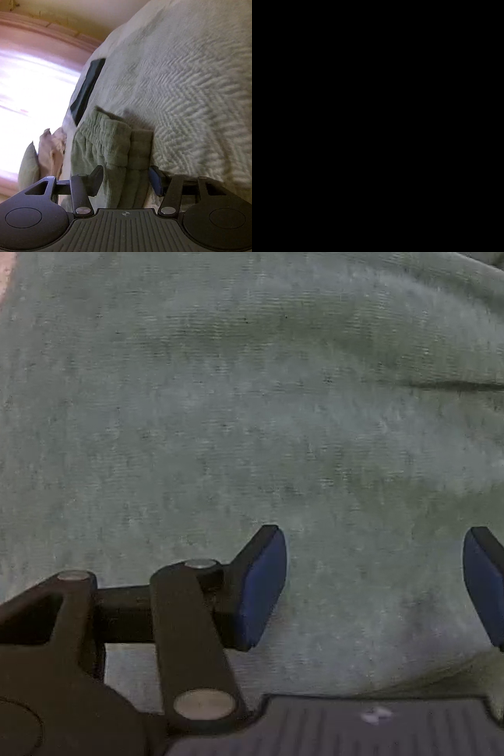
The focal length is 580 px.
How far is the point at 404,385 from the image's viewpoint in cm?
23.6

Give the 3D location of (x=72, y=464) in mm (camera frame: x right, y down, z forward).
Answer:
(-76, -14, 239)

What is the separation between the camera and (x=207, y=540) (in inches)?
9.06

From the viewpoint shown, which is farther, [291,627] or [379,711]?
[291,627]

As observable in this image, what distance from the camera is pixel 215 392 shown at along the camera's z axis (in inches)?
9.43

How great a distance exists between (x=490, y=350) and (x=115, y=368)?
0.538 feet

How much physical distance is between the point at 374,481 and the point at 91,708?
180 millimetres

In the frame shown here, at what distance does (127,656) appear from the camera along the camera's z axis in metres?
0.206

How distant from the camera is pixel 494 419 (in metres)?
0.233

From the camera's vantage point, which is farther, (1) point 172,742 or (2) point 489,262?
(2) point 489,262

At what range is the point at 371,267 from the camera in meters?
0.240

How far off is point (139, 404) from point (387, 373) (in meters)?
0.105

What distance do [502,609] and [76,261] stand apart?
0.799 ft

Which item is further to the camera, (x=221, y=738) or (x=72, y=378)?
(x=72, y=378)

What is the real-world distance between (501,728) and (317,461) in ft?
0.588

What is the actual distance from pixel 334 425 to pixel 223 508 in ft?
0.185

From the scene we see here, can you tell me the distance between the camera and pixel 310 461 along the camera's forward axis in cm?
23.3

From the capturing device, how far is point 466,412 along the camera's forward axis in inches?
9.24

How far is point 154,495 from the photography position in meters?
0.235

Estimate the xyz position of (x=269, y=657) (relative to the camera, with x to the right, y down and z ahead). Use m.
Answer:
(0.005, 0.059, 0.220)

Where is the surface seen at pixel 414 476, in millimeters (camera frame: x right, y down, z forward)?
(65, -11, 229)
